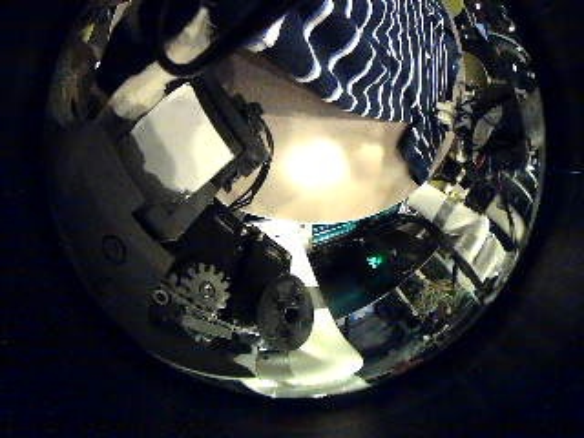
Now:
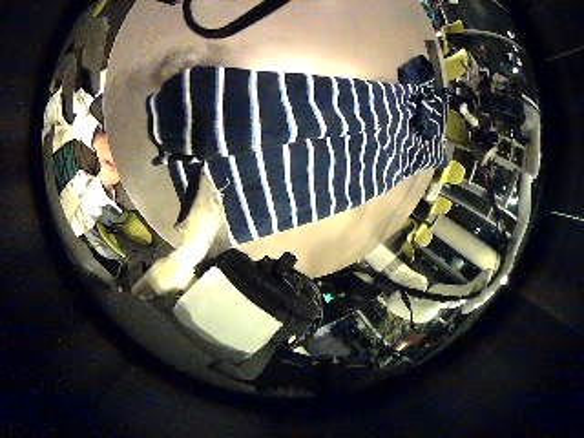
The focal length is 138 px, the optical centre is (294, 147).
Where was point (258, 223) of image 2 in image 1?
moved
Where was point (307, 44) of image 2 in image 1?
out of view
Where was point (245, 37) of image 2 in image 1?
out of view
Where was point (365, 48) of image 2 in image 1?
out of view
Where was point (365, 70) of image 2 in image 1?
out of view
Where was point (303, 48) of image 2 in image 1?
out of view
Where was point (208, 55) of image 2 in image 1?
out of view
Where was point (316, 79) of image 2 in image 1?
out of view
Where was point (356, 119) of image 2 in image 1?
out of view
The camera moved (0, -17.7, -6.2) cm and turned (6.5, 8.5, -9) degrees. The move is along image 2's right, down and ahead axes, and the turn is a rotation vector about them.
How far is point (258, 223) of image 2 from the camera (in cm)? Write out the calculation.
In image 1: it moved, so can't triangulate
Estimated depth ≈ 15.1 cm
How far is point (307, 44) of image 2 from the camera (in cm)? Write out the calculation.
In image 1: out of view, so can't triangulate
Estimated depth ≈ 13.0 cm
